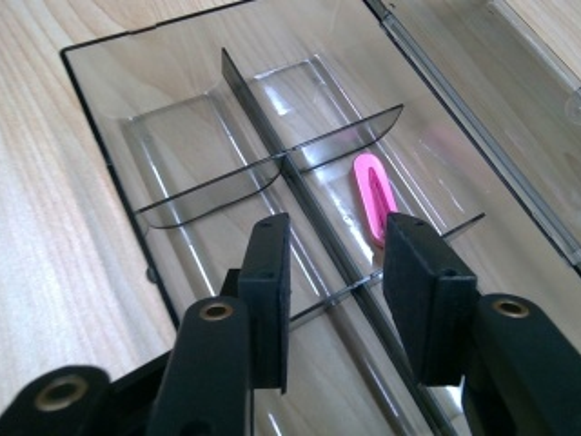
Point to the hinged lid.
=> x=538, y=137
Can you tell how far the surface at x=318, y=400 is from the camera?
=> 14.6 cm
